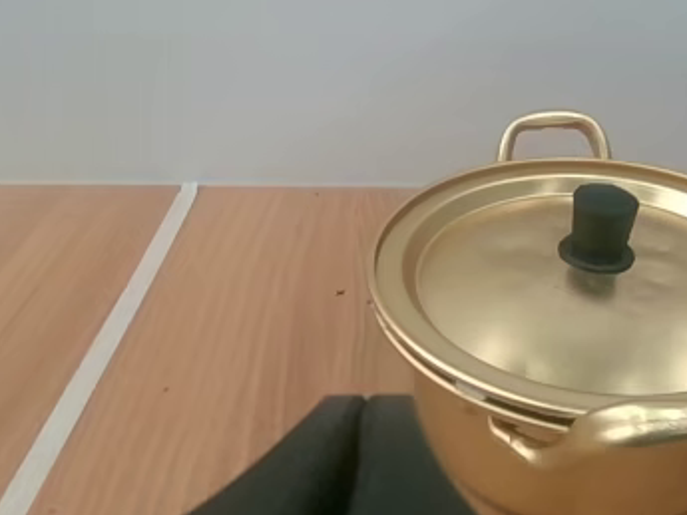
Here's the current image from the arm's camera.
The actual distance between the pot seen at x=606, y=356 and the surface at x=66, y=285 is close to 286 millimeters.
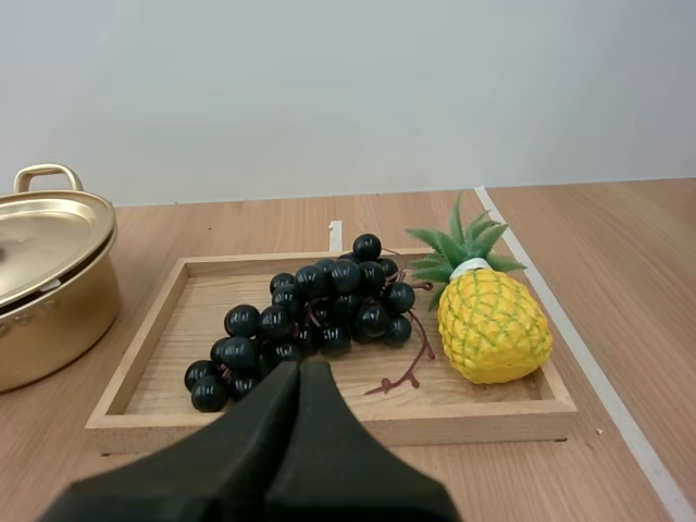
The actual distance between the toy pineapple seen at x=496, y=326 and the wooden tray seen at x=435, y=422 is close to 60 millimeters.
